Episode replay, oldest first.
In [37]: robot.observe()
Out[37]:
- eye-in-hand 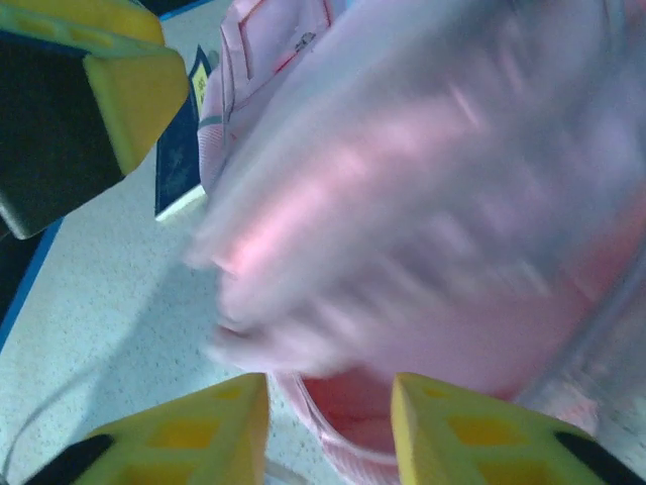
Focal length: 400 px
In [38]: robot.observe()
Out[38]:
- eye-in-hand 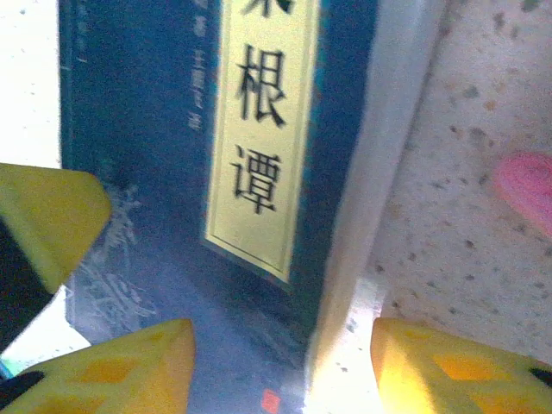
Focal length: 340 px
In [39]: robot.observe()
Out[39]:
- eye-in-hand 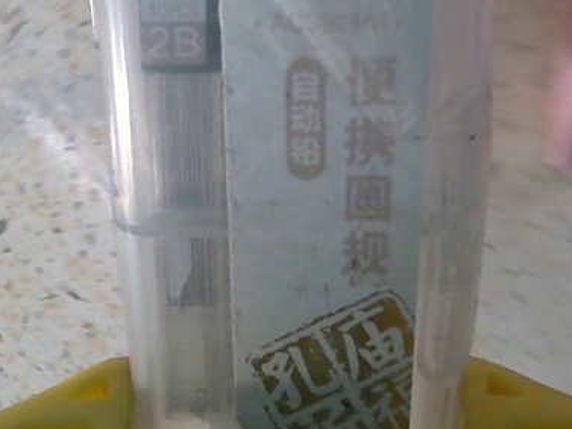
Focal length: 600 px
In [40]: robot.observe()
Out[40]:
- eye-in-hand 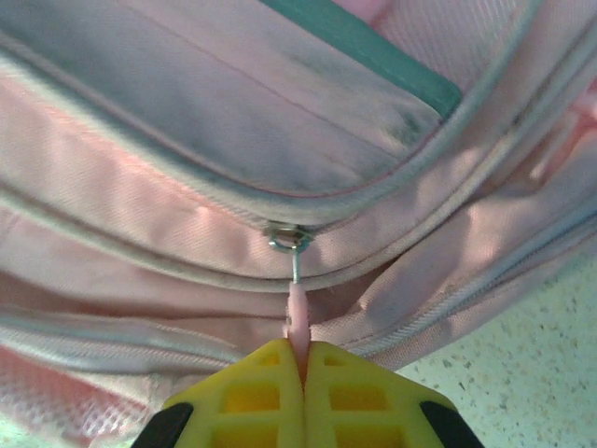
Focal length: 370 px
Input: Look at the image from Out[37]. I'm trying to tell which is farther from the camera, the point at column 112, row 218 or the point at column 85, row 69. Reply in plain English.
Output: The point at column 112, row 218 is deeper.
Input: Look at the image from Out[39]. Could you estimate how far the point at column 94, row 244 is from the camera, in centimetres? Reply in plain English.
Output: It's 16.8 cm away.
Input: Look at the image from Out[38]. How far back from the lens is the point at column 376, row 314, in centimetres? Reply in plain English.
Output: 9.7 cm from the camera.
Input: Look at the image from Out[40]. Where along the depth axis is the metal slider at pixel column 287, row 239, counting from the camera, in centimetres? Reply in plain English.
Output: It's about 12.6 cm away.
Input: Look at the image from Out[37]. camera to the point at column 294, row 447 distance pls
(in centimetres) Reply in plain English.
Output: 27.6 cm.
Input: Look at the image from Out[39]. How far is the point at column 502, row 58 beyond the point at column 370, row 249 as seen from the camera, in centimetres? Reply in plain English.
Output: Around 7.8 cm, I think.
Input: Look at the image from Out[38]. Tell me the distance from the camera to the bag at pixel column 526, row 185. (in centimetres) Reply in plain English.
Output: Approximately 6.8 cm.
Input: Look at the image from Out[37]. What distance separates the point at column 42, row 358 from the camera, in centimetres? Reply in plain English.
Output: I'd estimate 50.1 cm.
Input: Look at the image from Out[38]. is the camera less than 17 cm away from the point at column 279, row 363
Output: yep
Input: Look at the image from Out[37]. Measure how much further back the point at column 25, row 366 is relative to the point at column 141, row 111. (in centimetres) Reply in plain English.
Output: 40.6 cm more distance.
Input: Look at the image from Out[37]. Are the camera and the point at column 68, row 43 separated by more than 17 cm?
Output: nope
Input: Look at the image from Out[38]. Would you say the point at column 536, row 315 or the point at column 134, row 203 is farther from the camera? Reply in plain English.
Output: I think the point at column 134, row 203.
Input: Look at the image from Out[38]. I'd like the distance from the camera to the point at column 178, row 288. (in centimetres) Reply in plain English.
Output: It's 12.3 cm away.
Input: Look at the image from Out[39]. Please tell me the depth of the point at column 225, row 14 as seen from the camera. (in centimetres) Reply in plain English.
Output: It's about 6.3 cm away.
